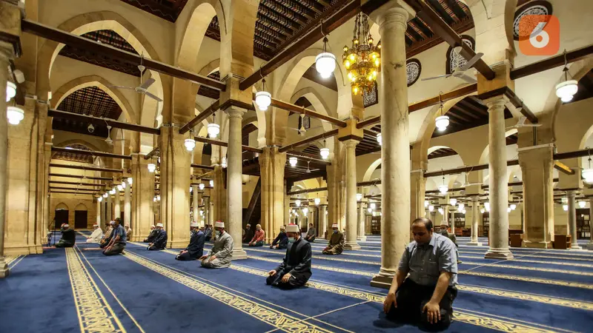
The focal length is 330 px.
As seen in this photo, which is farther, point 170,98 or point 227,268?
point 170,98

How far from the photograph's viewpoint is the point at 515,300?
370cm

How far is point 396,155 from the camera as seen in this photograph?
14.4 feet

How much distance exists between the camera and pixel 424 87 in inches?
526

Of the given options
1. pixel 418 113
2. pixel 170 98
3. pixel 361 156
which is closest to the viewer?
pixel 170 98

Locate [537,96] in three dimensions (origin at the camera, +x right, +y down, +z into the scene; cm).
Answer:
(802, -234, 1105)

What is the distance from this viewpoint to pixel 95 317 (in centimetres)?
311

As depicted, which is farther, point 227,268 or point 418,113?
point 418,113

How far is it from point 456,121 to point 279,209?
10308 mm

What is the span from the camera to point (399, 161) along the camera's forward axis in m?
4.39

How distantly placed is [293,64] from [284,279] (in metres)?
9.20

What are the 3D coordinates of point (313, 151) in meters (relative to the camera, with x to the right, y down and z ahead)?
(1.02, -0.93, 20.31)

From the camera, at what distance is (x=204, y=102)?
1586 centimetres

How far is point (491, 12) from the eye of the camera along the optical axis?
24.5 feet

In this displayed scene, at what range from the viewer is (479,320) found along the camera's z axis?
2982 mm

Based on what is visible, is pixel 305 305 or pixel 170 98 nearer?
pixel 305 305

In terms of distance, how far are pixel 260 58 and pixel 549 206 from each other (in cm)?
1126

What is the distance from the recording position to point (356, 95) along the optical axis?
32.4ft

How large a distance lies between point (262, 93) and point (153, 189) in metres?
9.44

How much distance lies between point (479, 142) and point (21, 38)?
1742 centimetres

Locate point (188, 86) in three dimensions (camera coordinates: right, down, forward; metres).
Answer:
(-3.58, -2.65, 11.02)

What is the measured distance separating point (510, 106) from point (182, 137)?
10.1 m

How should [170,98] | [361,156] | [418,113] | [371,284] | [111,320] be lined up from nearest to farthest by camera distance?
[111,320] < [371,284] < [170,98] < [418,113] < [361,156]
